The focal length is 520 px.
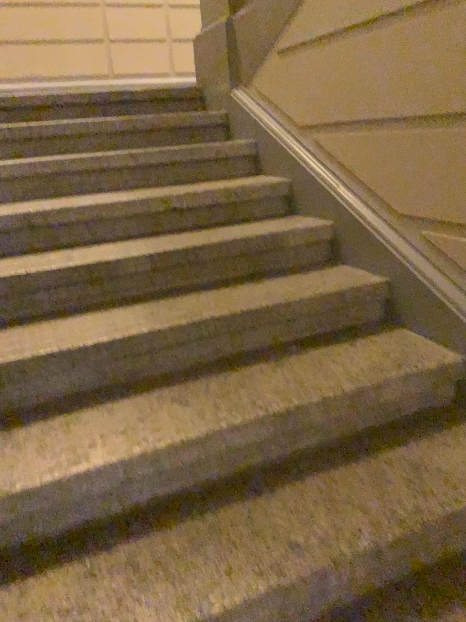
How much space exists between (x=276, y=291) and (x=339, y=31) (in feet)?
3.20

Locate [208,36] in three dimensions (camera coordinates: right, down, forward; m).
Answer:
(-0.13, -1.47, 2.85)

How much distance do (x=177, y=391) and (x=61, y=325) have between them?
37cm

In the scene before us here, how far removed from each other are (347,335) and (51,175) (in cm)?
140

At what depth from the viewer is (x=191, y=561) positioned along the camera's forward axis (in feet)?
3.36

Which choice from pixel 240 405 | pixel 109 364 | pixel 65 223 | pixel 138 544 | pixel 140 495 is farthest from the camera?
pixel 65 223

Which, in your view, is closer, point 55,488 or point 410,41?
point 55,488

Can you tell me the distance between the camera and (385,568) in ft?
3.50

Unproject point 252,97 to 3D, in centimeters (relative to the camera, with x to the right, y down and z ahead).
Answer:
(10, -99, 247)

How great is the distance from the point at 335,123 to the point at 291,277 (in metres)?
0.62

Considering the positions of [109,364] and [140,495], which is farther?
[109,364]

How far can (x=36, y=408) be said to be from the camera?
4.37ft

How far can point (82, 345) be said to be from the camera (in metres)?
1.41

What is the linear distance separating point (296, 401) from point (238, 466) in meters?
0.22

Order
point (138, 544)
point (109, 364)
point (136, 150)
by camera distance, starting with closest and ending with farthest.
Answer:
point (138, 544), point (109, 364), point (136, 150)

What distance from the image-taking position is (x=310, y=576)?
3.30 ft

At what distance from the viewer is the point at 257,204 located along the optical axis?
2.24m

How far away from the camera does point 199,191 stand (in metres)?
2.14

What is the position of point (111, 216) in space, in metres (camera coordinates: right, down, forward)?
(-0.47, -0.34, 2.02)

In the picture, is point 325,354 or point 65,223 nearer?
point 325,354

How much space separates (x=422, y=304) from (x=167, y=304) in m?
0.78

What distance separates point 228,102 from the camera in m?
2.66

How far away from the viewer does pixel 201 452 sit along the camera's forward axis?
123 centimetres
